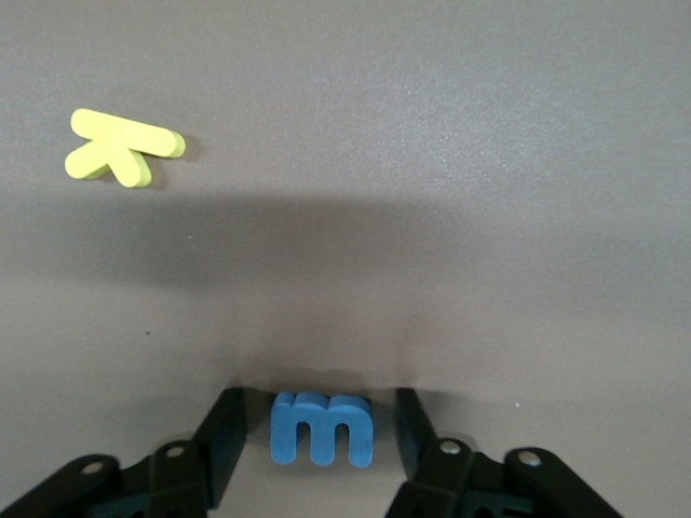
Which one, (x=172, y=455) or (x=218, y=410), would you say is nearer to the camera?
(x=172, y=455)

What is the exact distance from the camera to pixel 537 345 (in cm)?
14.5

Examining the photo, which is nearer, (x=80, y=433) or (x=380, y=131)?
(x=380, y=131)

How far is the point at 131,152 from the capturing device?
0.428ft

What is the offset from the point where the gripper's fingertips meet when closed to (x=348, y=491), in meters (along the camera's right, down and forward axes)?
(0.011, 0.027, -0.008)

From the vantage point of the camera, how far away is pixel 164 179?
139 millimetres

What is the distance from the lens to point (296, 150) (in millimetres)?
136

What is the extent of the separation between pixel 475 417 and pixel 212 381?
0.10m

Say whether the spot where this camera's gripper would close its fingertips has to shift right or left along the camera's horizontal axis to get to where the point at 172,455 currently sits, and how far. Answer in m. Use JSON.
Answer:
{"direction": "left", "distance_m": 0.036}

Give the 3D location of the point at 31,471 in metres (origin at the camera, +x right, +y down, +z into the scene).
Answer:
(-0.120, 0.080, 0.158)

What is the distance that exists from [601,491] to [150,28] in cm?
22.5

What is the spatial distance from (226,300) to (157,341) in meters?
0.03

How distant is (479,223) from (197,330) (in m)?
0.10

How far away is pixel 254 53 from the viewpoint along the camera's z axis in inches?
5.19

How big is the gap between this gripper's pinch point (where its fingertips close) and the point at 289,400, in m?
0.02

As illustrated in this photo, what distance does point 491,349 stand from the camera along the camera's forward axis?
0.477 feet

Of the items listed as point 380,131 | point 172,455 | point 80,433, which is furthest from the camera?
point 80,433

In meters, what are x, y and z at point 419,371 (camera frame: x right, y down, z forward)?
(0.025, 0.039, 0.148)

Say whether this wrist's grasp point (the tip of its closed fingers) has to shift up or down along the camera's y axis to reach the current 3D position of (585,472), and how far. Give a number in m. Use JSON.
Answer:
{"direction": "down", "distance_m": 0.018}

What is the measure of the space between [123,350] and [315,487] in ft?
0.28

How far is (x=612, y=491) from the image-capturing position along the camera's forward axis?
6.04 inches

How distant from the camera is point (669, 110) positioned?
13.1 centimetres

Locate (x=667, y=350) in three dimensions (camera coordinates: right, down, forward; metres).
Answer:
(0.111, 0.031, 0.144)

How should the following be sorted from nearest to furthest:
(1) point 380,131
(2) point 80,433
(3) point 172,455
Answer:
(3) point 172,455 < (1) point 380,131 < (2) point 80,433

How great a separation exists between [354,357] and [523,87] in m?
0.10

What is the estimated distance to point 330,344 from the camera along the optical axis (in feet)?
0.48
